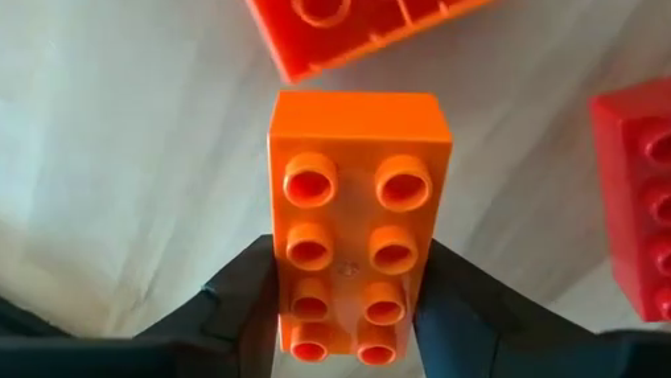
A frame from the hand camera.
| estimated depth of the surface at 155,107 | 0.142 m |
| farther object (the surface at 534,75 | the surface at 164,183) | The surface at 164,183 |
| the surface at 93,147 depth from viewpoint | 0.154 m |
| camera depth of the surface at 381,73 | 0.126 m |
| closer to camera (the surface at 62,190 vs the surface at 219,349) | The surface at 219,349 |
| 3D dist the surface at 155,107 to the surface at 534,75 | 0.118 m |
